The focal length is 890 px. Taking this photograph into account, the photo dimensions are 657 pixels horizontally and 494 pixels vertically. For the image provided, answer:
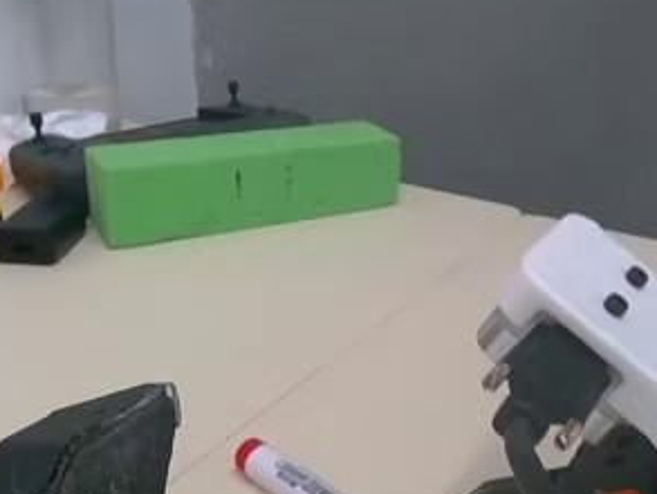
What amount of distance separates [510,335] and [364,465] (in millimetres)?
191

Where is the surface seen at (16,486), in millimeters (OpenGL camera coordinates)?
(-25, -19, -72)

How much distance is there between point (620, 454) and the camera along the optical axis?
19.9cm

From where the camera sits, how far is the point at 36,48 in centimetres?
75.6

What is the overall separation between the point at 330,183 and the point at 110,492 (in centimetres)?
56.3

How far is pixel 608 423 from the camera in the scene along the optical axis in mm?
180

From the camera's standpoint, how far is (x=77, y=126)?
73.5cm

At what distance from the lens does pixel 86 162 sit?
0.60 metres

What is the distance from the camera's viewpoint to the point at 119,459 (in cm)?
8.4

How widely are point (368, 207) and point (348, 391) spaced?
27.2cm

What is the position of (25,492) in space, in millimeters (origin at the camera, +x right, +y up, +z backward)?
(-24, -20, -71)

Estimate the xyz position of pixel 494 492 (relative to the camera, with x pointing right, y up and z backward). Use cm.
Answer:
(5.5, -8.2, -28.7)

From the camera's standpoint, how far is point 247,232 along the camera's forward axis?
612 mm

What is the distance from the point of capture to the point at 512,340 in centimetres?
17.6

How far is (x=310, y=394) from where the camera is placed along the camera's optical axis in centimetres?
40.5

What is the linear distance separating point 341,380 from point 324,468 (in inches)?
2.78
